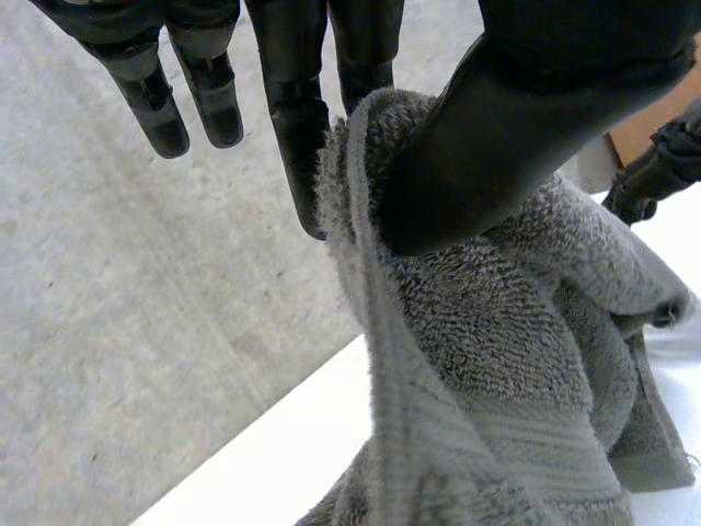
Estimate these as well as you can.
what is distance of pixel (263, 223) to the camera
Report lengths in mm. 700 mm
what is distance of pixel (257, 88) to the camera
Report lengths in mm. 722 mm
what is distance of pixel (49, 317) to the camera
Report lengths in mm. 542 mm
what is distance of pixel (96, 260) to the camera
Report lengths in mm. 575 mm
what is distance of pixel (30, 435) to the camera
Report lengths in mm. 518 mm
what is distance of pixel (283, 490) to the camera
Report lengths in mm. 450 mm
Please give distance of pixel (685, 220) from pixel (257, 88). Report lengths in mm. 647 mm
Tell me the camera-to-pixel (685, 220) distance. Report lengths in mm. 516 mm
